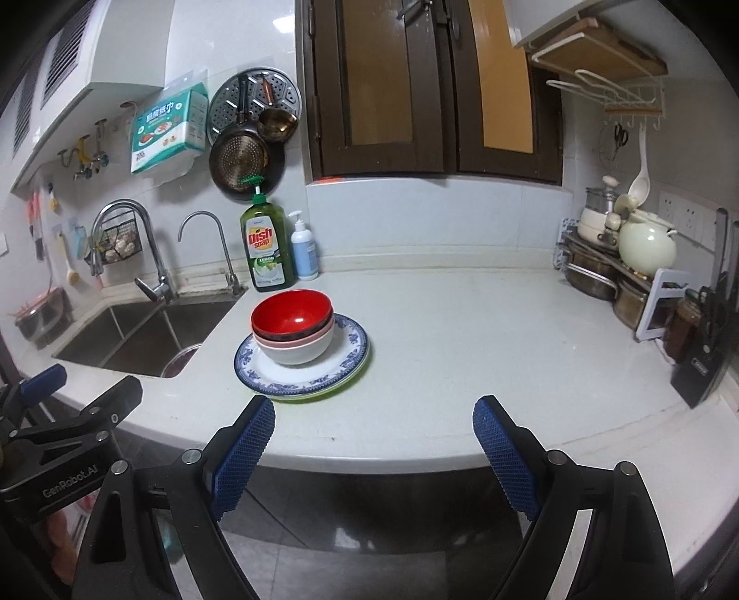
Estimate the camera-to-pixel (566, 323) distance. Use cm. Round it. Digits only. 48
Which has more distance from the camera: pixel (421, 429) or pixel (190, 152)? pixel (190, 152)
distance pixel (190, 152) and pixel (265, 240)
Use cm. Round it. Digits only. 33
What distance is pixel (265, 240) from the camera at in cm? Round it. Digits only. 62
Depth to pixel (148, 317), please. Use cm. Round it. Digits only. 67
